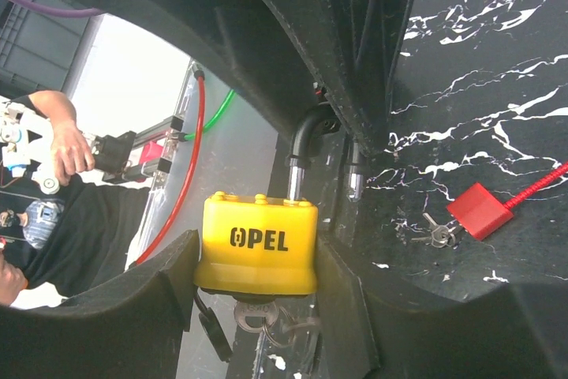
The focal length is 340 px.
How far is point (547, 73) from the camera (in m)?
0.265
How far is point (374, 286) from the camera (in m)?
0.083
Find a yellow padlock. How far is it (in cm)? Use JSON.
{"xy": [258, 234], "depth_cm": 12.7}
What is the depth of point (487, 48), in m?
0.309
